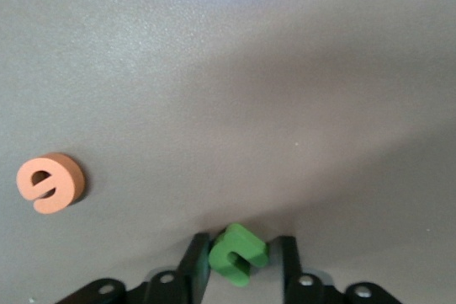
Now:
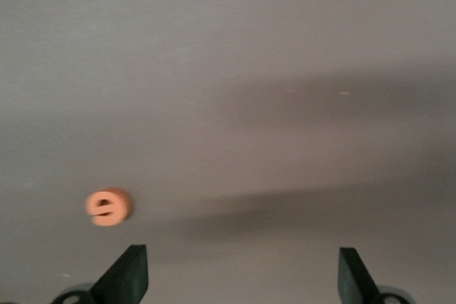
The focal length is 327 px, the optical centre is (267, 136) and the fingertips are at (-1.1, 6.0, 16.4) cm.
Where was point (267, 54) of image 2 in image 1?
out of view
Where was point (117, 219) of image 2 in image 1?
[61, 204]
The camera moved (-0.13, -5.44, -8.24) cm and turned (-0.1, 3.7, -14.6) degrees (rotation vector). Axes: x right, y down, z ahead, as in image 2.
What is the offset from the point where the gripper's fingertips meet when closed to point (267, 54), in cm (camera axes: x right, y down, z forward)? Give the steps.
In image 1: out of view, so can't triangulate
Depth ~ 19.9 cm
Right of the camera = (x - centre x) * depth / focal length = (267 - 267) * 19.9 / 327 = 0.0 cm
Down from the camera = (y - centre y) * depth / focal length = (54 - 136) * 19.9 / 327 = -5.0 cm
Offset = (right, down, depth) - fingertips = (0.0, -5.0, 19.9) - (-1.1, 6.0, 16.4) = (1.1, -11.0, 3.5) cm
Between the fingers? no
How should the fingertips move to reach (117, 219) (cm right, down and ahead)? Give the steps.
In image 1: (61, 204)
Lens distortion: small
With the camera's turn undone = (61, 204) rotated by (0.1, -3.7, 14.6) degrees = (19, 147)
Parallax in x = 19 - 117 = -98 px
Pixels from centre = 19 - 267 = -248 px
Depth = (focal length * move right - pixels from centre * move ahead) / parallax = (327 * (-0.13) - (-248) * (-8.24)) / (-98) = (-42.51 - 2043.52) / (-98) = -2086.03 / (-98) = 21.3 cm
Right of the camera = (x - centre x) * depth / focal length = (117 - 267) * 21.3 / 327 = -9.8 cm
Down from the camera = (y - centre y) * depth / focal length = (219 - 136) * 21.3 / 327 = 5.4 cm
Offset = (right, down, depth) - fingertips = (-9.8, 5.4, 21.3) - (-1.1, 6.0, 16.4) = (-8.7, -0.6, 4.9) cm
Between the fingers? no
